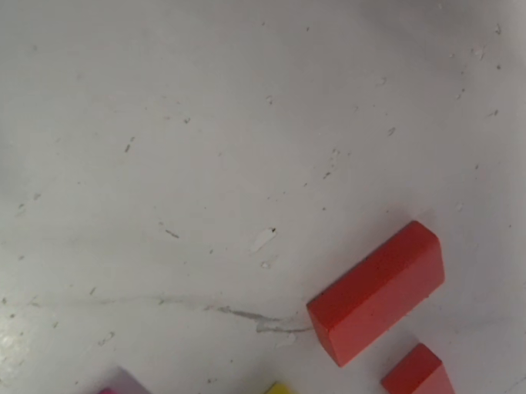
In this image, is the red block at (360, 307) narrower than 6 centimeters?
Yes.
